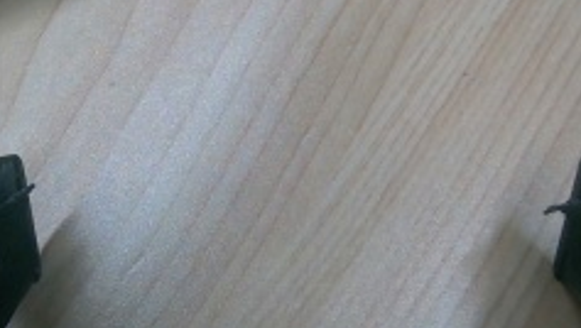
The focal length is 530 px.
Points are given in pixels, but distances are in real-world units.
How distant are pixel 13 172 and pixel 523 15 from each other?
0.357ft

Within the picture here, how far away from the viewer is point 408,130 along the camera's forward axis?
0.355 feet

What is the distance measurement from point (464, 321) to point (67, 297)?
69 millimetres

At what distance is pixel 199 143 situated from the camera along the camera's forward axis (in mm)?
104

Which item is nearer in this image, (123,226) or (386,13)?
(123,226)

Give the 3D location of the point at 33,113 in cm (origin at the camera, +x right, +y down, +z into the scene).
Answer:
(-5.2, -1.0, 10.5)

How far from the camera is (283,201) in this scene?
10.0cm

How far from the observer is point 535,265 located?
9.8cm

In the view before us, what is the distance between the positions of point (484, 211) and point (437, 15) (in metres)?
0.046

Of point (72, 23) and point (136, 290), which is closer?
point (136, 290)

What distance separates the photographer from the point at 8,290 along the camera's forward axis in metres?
0.073

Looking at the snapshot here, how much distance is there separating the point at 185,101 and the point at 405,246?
0.052 m

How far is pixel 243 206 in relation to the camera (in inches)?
3.91

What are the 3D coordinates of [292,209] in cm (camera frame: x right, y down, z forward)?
(0.0, 0.9, 10.0)

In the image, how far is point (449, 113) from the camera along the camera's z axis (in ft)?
0.363

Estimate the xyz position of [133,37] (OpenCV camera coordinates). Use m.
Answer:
(-0.034, -0.027, 0.114)

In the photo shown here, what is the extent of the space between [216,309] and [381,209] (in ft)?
0.116

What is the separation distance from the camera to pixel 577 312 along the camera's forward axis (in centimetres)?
9.5

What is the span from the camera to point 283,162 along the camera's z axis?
104 millimetres

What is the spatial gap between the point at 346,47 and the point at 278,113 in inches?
0.87

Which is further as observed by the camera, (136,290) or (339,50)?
(339,50)
